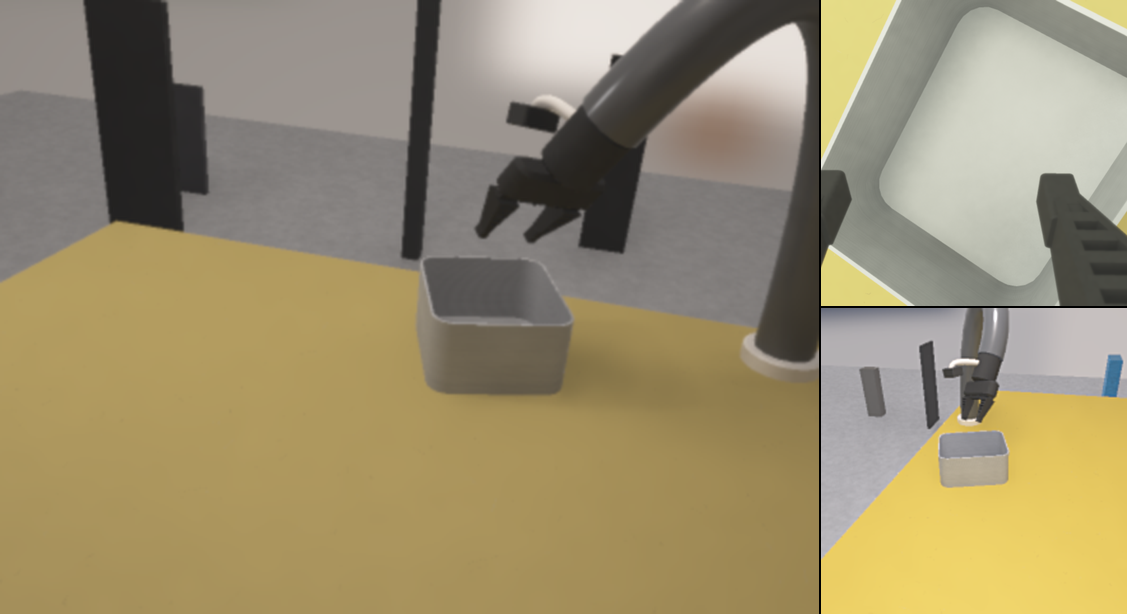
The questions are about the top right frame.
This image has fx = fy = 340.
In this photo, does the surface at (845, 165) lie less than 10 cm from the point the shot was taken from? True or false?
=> False.
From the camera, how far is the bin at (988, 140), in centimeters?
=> 25.4
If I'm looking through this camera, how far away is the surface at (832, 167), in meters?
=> 0.207
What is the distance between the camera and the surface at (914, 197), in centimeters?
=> 27.3
